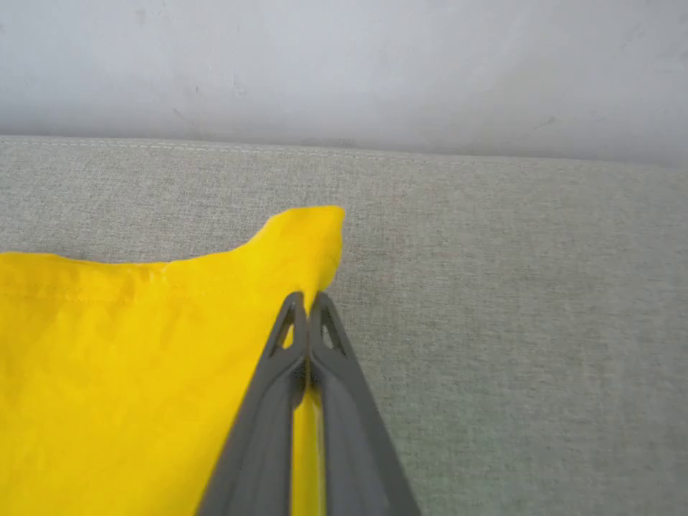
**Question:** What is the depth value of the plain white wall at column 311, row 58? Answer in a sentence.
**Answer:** Relative to the camera, the plain white wall at column 311, row 58 sits at a depth of 219 millimeters.

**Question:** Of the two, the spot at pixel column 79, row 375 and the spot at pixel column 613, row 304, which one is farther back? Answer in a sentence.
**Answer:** Between the spot at pixel column 79, row 375 and the spot at pixel column 613, row 304, the more distant from the lens is the spot at pixel column 613, row 304.

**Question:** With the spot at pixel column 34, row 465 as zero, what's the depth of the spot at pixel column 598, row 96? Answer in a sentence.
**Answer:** Taking the spot at pixel column 34, row 465 as the reference, the spot at pixel column 598, row 96 is farther away by 115 millimeters.

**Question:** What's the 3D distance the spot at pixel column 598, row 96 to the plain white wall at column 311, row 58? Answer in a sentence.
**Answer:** The actual distance between the spot at pixel column 598, row 96 and the plain white wall at column 311, row 58 is close to 187 millimeters.

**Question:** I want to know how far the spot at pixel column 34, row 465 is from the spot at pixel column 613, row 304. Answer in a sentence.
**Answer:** As the crow flies, the spot at pixel column 34, row 465 to the spot at pixel column 613, row 304 is 261 millimeters.

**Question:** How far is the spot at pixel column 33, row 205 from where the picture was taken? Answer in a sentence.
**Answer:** The scene depth at the spot at pixel column 33, row 205 is 174 millimeters.

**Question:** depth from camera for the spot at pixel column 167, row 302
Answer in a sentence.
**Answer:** In this image, the depth of the spot at pixel column 167, row 302 is roughly 161 millimeters.

